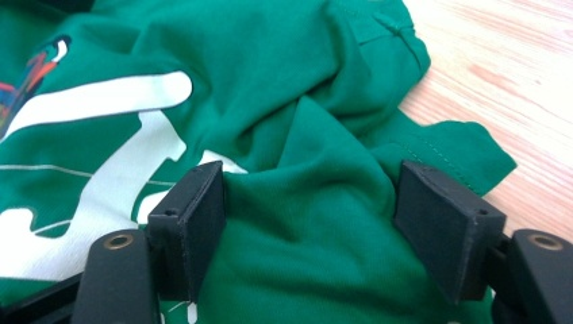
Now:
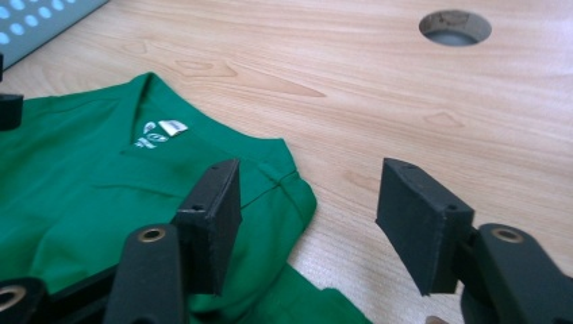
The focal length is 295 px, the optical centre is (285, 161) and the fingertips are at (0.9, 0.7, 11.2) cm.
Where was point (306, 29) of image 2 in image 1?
out of view
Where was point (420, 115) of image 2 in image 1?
[561, 28]
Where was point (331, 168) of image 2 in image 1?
[456, 59]
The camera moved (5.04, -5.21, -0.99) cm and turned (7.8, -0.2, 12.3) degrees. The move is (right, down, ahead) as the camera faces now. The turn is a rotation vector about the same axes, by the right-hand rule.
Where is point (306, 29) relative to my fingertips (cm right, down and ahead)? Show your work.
Same point in image 1: out of view, so can't triangulate
Depth ≈ 24.6 cm
Right of the camera ≈ 1.7 cm
Down from the camera ≈ -11.2 cm
Offset = (right, down, depth) - fingertips = (1.7, -11.2, 24.6) - (0.9, 0.7, 11.2) = (0.8, -11.9, 13.4) cm
Is that point where the fingertips would close? no
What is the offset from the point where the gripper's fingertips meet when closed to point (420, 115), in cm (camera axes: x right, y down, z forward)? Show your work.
Same point in image 1: (561, 28)
Lens distortion: small
With the camera's turn undone = (561, 28) rotated by (-7.8, 0.2, -12.3) degrees = (517, 22)
Shift in x = 517 - 420 = 97 px
Pixels from centre = 517 - 285 = 232 px
Depth = (focal length · move right - pixels from centre · move ahead) / shift = (295 · 5.04 - 232 · (-0.99)) / 97 = (1486.8 - (-229.68)) / 97 = 1716.48 / 97 = 17.7 cm
Right of the camera = (x - centre x) · depth / focal length = (420 - 285) · 17.7 / 295 = 8.1 cm
Down from the camera = (y - centre y) · depth / focal length = (115 - 161) · 17.7 / 295 = -2.8 cm
Offset = (right, down, depth) - fingertips = (8.1, -2.8, 17.7) - (0.9, 0.7, 11.2) = (7.2, -3.5, 6.5) cm
Is that point where the fingertips would close? no
